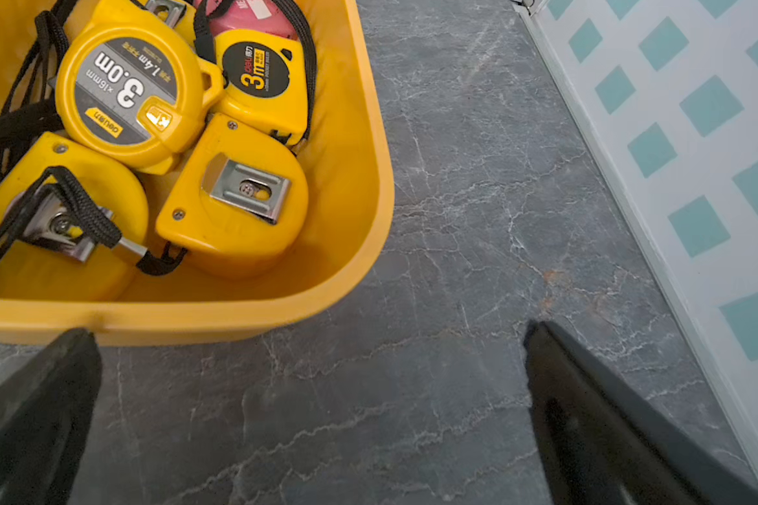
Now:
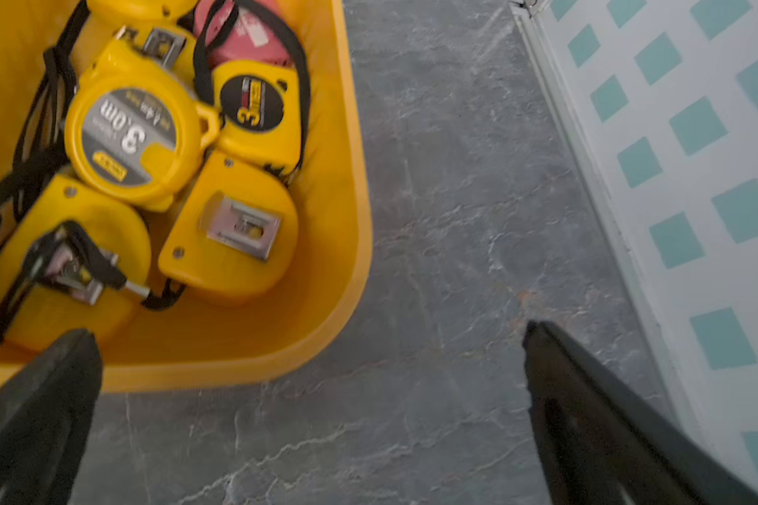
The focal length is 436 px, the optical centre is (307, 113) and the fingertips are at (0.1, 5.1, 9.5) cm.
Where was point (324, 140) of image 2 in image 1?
[332, 107]
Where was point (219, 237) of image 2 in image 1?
[223, 197]
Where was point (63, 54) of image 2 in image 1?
[56, 23]
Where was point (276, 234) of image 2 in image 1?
[284, 196]
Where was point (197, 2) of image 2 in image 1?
out of view
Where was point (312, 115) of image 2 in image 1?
[319, 83]
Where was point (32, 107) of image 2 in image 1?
[21, 73]
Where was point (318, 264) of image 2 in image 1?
[330, 230]
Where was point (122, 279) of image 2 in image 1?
[116, 234]
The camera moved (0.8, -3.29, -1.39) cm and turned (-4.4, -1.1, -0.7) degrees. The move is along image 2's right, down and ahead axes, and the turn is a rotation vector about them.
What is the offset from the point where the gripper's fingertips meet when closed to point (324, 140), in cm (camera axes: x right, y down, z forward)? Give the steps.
Same point in image 1: (332, 107)
Lens distortion: small
Without the rotation = (332, 107) rotated by (4.4, 1.1, 0.7) degrees = (341, 74)
Disparity in y = 74 - 140 = -66 px
Pixels from centre = 74 - 113 = -39 px
Depth = (focal length * move down - pixels from centre * move ahead) / disparity = (436 * (-3.29) - (-39) * (-1.39)) / (-66) = (-1434.44 - 54.21) / (-66) = -1488.65 / (-66) = 22.6 cm
Right of the camera = (x - centre x) * depth / focal length = (324 - 307) * 22.6 / 436 = 0.9 cm
Down from the camera = (y - centre y) * depth / focal length = (140 - 113) * 22.6 / 436 = 1.4 cm
From the fingertips = (right, down, depth) - fingertips = (0.9, 1.4, 22.6) - (0.1, 5.1, 9.5) = (0.8, -3.7, 13.1) cm
Between the fingers? no
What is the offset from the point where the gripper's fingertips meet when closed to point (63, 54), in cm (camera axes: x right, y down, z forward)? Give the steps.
Same point in image 1: (56, 23)
Lens distortion: small
Without the rotation = (56, 23) rotated by (4.4, 1.1, 0.7) degrees = (64, -14)
Disparity in y = -14 - 54 = -68 px
Pixels from centre = -14 - 113 = -127 px
Depth = (focal length * move down - pixels from centre * move ahead) / disparity = (436 * (-3.29) - (-127) * (-1.39)) / (-68) = (-1434.44 - 176.53) / (-68) = -1610.97 / (-68) = 23.7 cm
Right of the camera ≈ -13.3 cm
Down from the camera ≈ -3.0 cm
From the fingertips = (right, down, depth) - fingertips = (-13.3, -3.0, 23.7) - (0.1, 5.1, 9.5) = (-13.4, -8.1, 14.2) cm
Between the fingers? no
